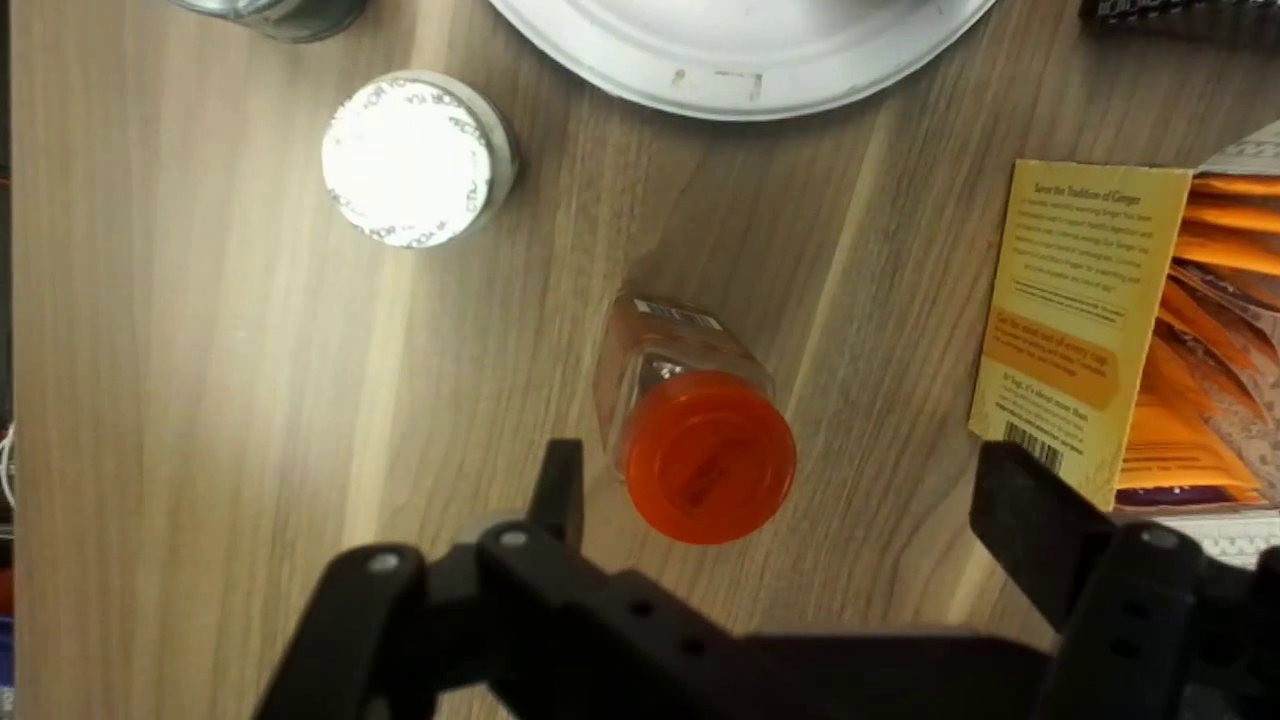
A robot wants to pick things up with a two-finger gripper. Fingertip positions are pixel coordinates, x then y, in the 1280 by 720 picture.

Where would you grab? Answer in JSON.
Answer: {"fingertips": [[388, 29], [469, 265]]}

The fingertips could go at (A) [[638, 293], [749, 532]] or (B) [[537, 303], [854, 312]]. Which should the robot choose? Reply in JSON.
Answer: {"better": "A", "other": "slips"}

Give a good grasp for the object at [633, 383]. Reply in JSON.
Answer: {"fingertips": [[595, 465], [795, 379]]}

